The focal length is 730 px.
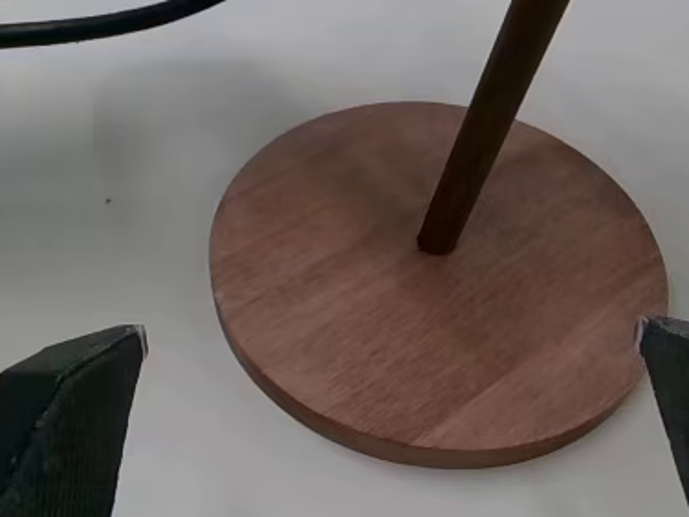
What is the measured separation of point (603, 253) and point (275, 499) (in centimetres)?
12.6

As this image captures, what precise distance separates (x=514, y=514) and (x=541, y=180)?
0.376 feet

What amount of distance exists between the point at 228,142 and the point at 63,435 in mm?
203

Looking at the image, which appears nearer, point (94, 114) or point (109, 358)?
point (109, 358)

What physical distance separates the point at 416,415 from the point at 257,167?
103 millimetres

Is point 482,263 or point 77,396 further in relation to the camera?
point 482,263

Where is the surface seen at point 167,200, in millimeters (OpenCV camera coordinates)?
(-60, -19, 243)

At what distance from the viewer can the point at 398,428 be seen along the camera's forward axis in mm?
183

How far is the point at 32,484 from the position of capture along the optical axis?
6.4 centimetres

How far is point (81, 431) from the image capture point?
7.7 cm

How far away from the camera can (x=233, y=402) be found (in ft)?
0.644

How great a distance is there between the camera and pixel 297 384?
190 millimetres

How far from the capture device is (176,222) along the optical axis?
0.779ft

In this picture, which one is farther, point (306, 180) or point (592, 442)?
point (306, 180)

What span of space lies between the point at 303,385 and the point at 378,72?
154mm

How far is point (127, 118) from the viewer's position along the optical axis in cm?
26.9

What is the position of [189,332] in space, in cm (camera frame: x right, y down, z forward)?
(-4.5, 2.2, 21.0)

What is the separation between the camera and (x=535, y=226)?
23.2 cm

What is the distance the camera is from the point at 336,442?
190mm

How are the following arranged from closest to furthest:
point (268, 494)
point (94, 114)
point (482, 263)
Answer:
point (268, 494)
point (482, 263)
point (94, 114)

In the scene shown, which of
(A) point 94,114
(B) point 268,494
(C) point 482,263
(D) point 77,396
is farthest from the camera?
(A) point 94,114

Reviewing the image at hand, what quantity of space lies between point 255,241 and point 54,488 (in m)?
0.155

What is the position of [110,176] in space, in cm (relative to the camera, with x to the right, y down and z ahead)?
(-8.1, -2.8, 24.9)
